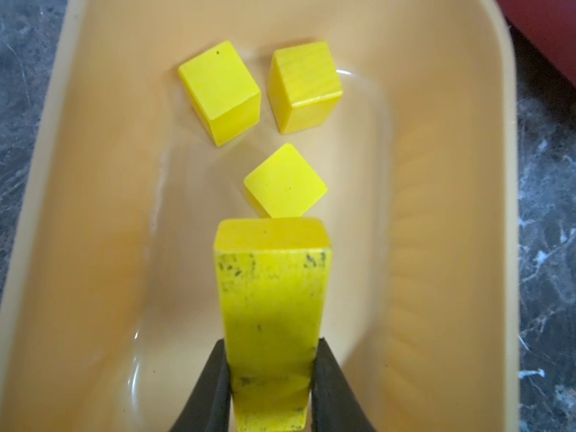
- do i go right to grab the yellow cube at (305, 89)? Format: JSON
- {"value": true}
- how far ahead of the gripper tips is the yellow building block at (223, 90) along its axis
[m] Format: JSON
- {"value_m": 0.067}
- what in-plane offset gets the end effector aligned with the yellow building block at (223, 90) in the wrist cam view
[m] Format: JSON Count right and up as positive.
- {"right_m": -0.022, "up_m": 0.085}
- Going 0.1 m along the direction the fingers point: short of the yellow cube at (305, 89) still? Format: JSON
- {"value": false}
